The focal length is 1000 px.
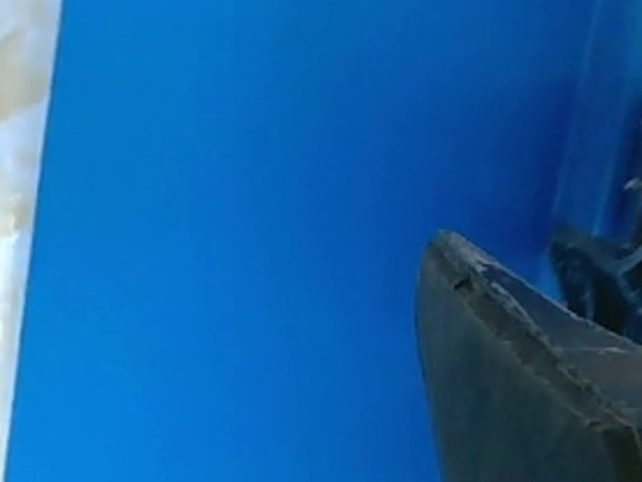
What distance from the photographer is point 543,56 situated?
1.147ft

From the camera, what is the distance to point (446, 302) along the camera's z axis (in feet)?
0.443

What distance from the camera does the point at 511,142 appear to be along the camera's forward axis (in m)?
0.351

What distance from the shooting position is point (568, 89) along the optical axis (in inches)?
14.46

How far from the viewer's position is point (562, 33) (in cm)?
35.3

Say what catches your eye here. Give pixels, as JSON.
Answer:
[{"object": "cover", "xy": [311, 35]}]

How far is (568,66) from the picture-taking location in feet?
1.189

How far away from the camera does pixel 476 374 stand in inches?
4.75
